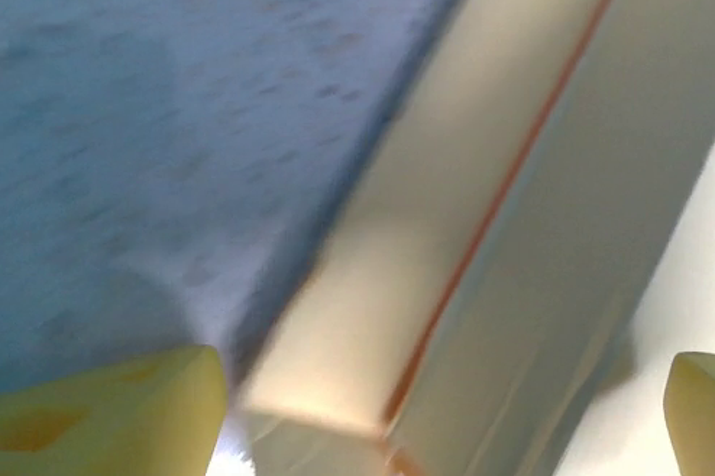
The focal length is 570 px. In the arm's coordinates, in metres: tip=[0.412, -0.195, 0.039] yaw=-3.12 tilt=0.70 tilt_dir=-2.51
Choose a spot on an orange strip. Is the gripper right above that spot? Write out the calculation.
Orange strip: pixel (397, 400)
Where the gripper would land: (370, 328)
Offset right in the picture ≈ 0.006 m
Offset up in the picture ≈ -0.018 m
Picture right, in the arm's axes = (cos(yaw), sin(yaw)) = (cos(-3.12), sin(-3.12)) = (-1.000, -0.022)
Picture up, in the arm's axes = (-sin(yaw), cos(yaw)) = (0.022, -1.000)
Move = offset right × picture right + offset up × picture up = 0.006 × (-1.000, -0.022) + (-0.018) × (0.022, -1.000) = (-0.006, 0.018) m
New position = tip + move = (0.412, -0.195) + (-0.006, 0.018) = (0.406, -0.177) m
Length of the move = √((-0.006)² + 0.018²) = 0.019 m
Lined up (within 0.02 m)? 0.019 < 0.02, so yes
